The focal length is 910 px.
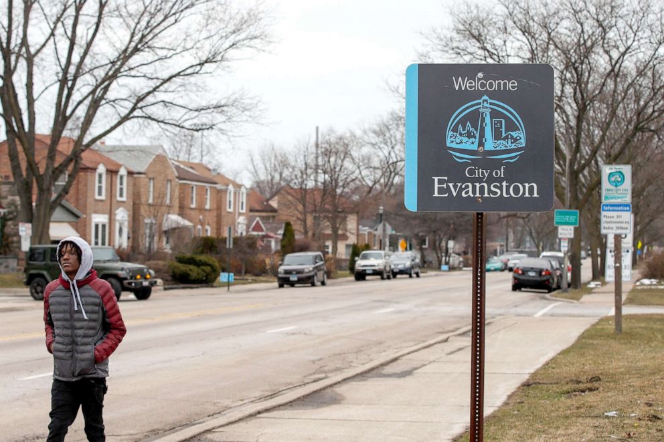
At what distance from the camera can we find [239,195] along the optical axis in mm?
77875

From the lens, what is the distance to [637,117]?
119 feet

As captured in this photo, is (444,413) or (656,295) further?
(656,295)

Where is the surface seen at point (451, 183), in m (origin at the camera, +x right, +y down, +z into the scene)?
(0.74, -0.23, 5.63)

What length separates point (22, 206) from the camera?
3612 cm

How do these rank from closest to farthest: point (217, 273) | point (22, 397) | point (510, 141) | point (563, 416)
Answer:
point (510, 141) < point (563, 416) < point (22, 397) < point (217, 273)

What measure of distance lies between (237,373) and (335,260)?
4561 cm

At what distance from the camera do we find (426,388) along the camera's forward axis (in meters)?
11.4

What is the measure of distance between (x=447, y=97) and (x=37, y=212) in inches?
1278

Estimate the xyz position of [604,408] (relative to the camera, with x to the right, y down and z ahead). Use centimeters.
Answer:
(263, 182, 878)

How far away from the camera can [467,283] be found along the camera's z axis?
46.6 m

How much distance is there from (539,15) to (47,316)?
32.6 m

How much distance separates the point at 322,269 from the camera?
4397 cm

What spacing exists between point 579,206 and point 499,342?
25.0 metres

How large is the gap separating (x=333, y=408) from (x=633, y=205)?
55.0 meters

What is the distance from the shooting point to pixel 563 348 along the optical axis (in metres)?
15.5

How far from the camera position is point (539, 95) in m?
5.69

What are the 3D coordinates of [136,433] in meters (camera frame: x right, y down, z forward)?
(-1.87, 2.04, 8.70)

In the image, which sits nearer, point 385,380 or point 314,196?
point 385,380

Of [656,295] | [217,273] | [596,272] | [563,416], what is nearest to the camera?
[563,416]

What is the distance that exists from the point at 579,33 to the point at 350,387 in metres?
27.5

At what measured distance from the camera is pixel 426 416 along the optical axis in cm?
934

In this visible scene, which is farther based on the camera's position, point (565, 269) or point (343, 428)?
point (565, 269)
